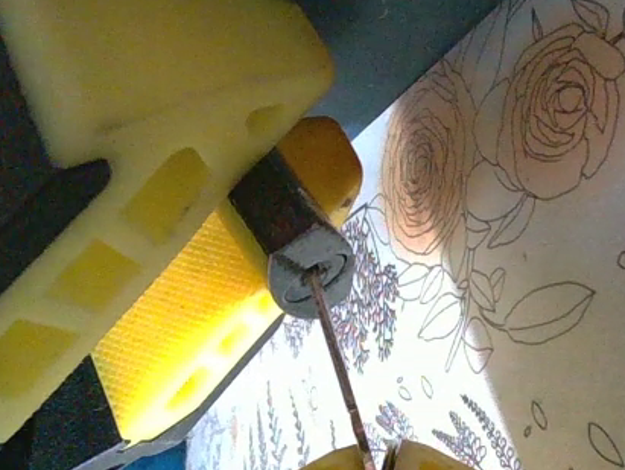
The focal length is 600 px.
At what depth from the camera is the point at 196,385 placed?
109 mm

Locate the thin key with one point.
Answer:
(342, 376)

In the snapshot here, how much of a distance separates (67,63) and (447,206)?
0.077 m

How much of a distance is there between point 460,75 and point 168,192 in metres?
0.069

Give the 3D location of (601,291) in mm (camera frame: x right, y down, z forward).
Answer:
(39, 8, 77)

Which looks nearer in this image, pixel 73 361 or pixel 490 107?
pixel 73 361

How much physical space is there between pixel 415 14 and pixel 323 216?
0.049 meters

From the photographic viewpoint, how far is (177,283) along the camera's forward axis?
0.308 ft

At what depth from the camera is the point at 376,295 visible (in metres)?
0.146

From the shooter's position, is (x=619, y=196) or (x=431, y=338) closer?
(x=619, y=196)

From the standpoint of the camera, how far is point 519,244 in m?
0.094

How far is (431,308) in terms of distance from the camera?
120 millimetres

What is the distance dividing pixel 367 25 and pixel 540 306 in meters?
0.059

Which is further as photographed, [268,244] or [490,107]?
[490,107]

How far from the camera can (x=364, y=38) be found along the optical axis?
0.372 ft

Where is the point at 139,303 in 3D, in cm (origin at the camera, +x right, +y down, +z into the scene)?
(-2.7, 1.1, 9.6)

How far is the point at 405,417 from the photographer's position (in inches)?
5.04

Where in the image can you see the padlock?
[303, 265]

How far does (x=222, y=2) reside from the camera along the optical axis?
0.073m
